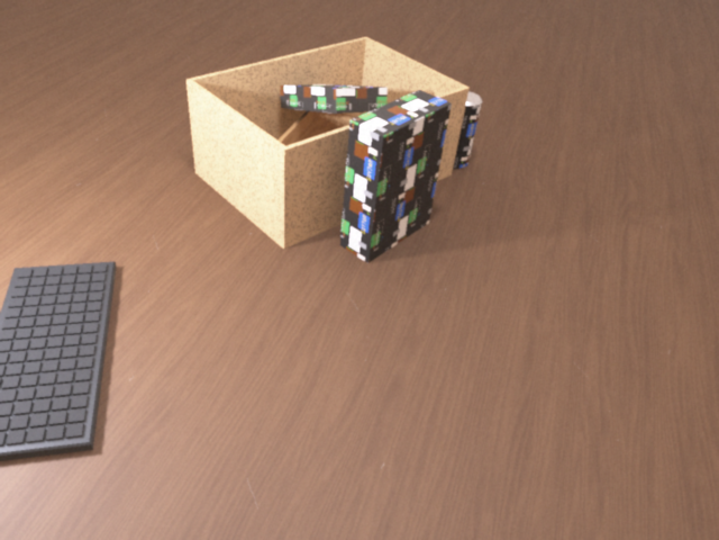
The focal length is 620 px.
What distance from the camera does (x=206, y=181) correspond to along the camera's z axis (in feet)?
3.500

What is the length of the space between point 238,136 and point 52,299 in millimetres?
341

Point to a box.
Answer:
[392,172]

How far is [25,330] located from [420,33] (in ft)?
4.356

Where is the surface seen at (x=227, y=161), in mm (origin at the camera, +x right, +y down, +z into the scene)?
(-207, -170, 977)

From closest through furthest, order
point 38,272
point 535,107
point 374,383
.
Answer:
point 374,383 → point 38,272 → point 535,107

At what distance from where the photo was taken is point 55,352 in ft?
2.415

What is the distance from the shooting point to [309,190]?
914mm

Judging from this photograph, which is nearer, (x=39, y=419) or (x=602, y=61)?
(x=39, y=419)

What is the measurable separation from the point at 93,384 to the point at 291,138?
54.3 centimetres

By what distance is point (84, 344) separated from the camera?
752 millimetres

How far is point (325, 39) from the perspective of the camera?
5.298 feet

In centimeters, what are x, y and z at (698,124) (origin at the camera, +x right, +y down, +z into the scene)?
(76.7, -32.9, 141.1)

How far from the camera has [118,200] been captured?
3.298 feet

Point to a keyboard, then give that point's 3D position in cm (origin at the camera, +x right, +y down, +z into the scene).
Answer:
(53, 358), at (-35.9, 10.3, 73.0)

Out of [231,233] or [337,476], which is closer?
[337,476]

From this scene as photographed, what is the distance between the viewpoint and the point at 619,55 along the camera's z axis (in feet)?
5.602

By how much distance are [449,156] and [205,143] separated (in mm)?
426

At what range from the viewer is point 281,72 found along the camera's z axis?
108.5cm
